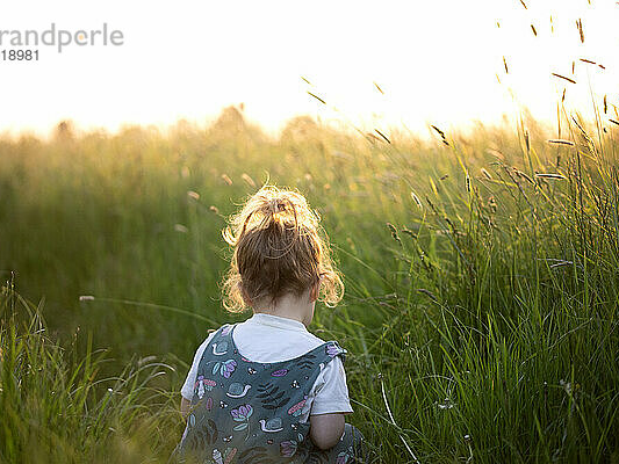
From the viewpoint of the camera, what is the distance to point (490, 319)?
2518 mm

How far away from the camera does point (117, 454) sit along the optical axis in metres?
1.91

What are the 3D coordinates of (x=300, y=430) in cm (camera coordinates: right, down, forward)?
(-3, 56, 221)

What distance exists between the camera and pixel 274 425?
2195mm

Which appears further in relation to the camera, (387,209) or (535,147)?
(387,209)

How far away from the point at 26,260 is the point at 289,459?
345cm

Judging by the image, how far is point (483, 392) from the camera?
221cm

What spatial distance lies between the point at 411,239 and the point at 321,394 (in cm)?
172

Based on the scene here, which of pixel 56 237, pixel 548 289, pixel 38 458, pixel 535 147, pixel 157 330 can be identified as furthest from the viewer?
pixel 56 237

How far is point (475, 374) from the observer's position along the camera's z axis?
2.25 metres

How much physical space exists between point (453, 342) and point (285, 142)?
3.51 metres

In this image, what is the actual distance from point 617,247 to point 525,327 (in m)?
0.37

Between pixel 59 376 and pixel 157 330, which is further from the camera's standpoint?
pixel 157 330

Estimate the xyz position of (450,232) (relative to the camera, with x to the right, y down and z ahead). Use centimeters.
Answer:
(55, 0, 309)

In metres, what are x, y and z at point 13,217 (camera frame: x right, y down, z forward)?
(-2.11, -0.10, 5.60)

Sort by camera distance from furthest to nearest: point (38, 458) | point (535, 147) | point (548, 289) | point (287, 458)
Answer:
point (535, 147) → point (548, 289) → point (287, 458) → point (38, 458)

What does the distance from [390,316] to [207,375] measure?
1.26 meters

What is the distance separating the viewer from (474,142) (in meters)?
4.32

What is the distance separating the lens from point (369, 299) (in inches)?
133

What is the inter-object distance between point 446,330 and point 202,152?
3431 millimetres

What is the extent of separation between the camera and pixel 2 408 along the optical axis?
2.06 m

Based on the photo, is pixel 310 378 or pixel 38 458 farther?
pixel 310 378

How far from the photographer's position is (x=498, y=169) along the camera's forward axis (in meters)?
3.61
